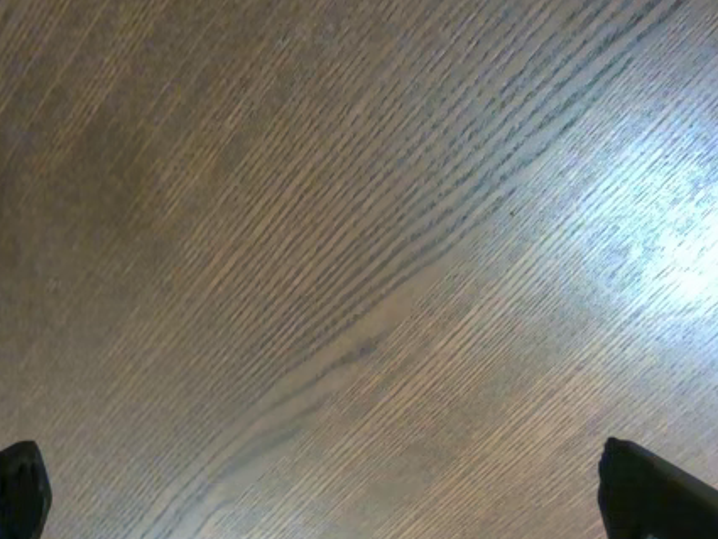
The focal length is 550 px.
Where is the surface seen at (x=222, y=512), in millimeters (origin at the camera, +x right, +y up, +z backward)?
(-62, -110, -241)

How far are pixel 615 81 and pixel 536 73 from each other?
2.9 centimetres

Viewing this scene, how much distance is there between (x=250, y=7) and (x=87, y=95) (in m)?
0.063

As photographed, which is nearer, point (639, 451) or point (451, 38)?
point (639, 451)

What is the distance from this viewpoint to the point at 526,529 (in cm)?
26.3

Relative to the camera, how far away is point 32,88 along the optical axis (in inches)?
6.94

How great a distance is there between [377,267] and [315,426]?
0.246 feet

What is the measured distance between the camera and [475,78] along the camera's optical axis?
19.3cm

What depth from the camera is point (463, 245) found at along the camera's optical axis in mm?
213

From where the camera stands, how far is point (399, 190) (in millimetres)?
203

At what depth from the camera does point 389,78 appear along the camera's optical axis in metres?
0.190

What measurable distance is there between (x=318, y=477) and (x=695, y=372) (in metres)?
0.168

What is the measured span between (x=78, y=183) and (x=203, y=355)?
0.080 meters

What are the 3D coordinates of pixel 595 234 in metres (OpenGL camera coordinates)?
(0.090, 0.014, -0.218)

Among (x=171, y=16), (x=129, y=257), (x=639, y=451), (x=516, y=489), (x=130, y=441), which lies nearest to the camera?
(x=639, y=451)

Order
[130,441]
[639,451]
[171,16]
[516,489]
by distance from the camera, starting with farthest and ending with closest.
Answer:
[516,489]
[130,441]
[171,16]
[639,451]

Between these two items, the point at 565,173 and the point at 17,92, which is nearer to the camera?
the point at 17,92

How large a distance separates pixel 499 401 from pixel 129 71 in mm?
193

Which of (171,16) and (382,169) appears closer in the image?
(171,16)

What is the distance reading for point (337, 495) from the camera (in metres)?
0.245

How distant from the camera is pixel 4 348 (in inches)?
8.05

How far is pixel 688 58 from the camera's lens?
0.200 metres

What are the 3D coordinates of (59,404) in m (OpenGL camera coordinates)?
(-0.123, -0.056, -0.215)
